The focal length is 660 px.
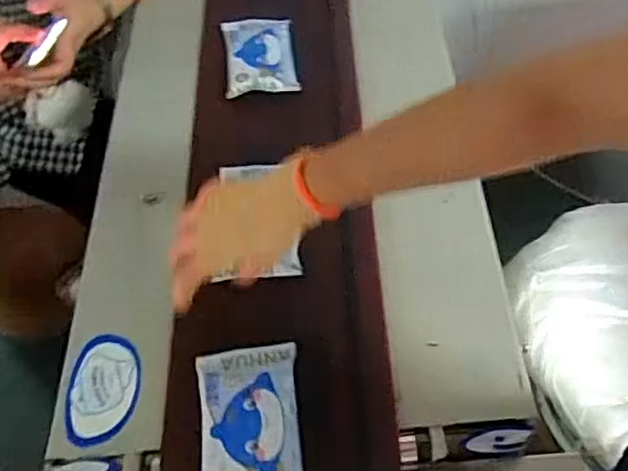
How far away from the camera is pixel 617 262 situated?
913mm

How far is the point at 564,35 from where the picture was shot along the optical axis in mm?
1481

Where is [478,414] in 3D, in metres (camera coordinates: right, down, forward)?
(0.142, 0.154, 0.570)

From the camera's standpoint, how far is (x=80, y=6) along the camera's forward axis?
0.858 metres

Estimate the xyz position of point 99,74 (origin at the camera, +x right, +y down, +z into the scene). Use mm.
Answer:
(-346, -262, 1090)

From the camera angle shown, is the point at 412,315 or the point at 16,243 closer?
the point at 412,315

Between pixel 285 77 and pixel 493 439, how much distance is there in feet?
1.583

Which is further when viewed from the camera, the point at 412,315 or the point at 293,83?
the point at 293,83

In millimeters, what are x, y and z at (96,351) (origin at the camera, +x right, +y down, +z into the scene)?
(-200, 107, 635)

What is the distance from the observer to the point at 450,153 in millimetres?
455

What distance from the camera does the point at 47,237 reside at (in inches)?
54.80

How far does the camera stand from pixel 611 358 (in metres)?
0.835

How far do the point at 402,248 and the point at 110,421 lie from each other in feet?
1.034

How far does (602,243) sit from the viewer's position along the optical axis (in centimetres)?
93.5

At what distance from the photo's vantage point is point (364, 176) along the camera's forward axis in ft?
1.578

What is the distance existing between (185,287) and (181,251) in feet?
0.104

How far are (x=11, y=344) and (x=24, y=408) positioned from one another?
14.1cm

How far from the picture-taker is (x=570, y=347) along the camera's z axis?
848 millimetres

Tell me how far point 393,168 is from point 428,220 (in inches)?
8.71

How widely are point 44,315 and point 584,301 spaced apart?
1116 mm

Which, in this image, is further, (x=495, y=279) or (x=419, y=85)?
(x=419, y=85)

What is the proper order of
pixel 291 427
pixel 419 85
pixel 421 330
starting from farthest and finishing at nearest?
pixel 419 85, pixel 421 330, pixel 291 427

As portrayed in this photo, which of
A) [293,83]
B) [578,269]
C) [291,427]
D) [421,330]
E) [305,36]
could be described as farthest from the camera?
[305,36]
